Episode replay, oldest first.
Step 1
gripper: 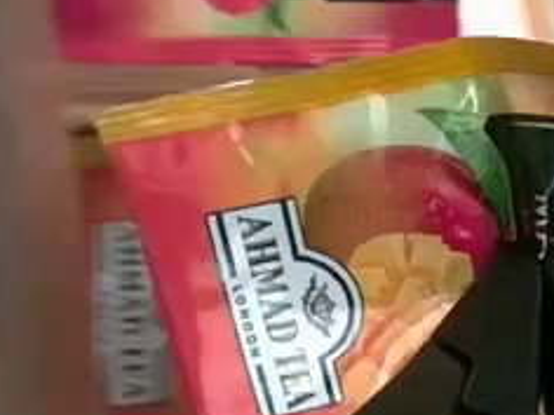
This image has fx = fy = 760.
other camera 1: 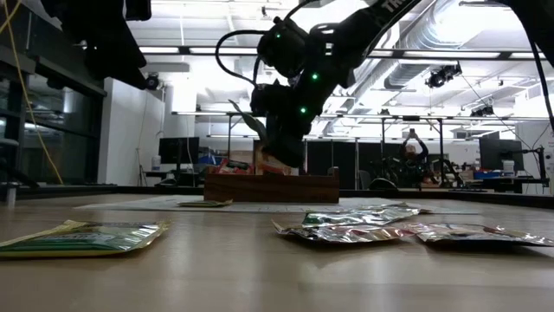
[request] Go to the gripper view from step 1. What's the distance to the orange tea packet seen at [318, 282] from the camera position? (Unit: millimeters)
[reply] 109 millimeters.
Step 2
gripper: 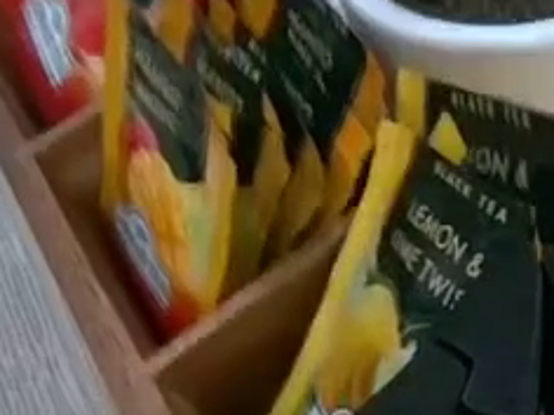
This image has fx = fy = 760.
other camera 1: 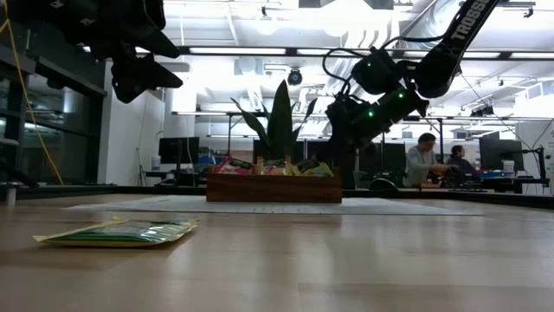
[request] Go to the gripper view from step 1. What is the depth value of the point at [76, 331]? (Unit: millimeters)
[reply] 124 millimeters.
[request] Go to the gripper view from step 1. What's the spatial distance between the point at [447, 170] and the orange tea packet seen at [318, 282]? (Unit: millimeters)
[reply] 24 millimeters.
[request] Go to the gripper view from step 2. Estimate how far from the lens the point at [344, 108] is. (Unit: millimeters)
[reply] 163 millimeters.
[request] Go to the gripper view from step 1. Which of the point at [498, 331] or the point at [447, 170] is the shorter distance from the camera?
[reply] The point at [498, 331].
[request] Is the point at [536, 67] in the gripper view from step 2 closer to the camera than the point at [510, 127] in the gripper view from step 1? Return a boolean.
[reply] False
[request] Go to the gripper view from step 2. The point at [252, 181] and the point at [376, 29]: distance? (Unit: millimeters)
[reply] 41 millimeters.
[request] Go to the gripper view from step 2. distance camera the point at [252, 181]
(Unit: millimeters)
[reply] 163 millimeters.
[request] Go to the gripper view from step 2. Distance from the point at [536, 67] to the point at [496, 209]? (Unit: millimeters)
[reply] 40 millimeters.
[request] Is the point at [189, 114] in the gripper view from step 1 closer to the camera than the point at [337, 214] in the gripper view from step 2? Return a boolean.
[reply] True
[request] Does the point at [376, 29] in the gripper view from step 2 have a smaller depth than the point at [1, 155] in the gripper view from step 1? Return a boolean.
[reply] False
